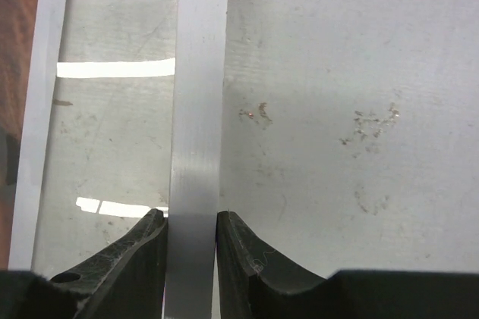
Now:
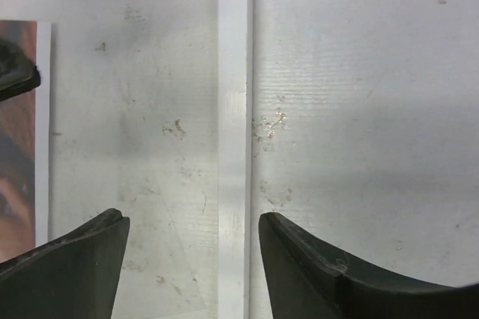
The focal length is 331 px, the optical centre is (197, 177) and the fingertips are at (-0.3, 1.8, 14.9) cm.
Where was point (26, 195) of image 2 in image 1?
out of view
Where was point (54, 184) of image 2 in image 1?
[50, 175]
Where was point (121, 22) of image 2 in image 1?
out of view
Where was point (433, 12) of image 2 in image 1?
out of view
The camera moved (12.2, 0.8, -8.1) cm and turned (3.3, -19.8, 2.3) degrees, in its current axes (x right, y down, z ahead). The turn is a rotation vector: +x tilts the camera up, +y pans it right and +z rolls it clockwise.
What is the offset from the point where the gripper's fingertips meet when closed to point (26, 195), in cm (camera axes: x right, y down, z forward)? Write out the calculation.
Same point in image 1: out of view, so can't triangulate
Depth by eye: about 33.1 cm
Right of the camera: about -17.3 cm
Down from the camera: about 1.8 cm
From the fingertips = (right, down, depth) - fingertips = (-17.3, 1.8, 33.1) - (-0.3, 1.8, 14.9) = (-17.0, 0.0, 18.2) cm
Between the fingers? no
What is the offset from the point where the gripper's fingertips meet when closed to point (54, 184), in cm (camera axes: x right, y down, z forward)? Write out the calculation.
Same point in image 1: (50, 175)
Lens distortion: small
With the camera's turn undone = (50, 175) rotated by (-3.3, 19.8, -2.3) degrees = (173, 197)
Shift in x = 173 - 54 = 119 px
Pixels from centre = 173 - 197 = -24 px
Depth = (focal length * move right - pixels from centre * move ahead) / shift = (331 * 12.2 - (-24) * (-8.1)) / 119 = (4038.2 - 194.4) / 119 = 3843.8 / 119 = 32.3 cm
Right of the camera: about -14.2 cm
Down from the camera: about 0.7 cm
From the fingertips = (right, down, depth) - fingertips = (-14.2, 0.7, 32.3) - (-0.3, 1.8, 14.9) = (-13.9, -1.1, 17.4) cm
Between the fingers? no
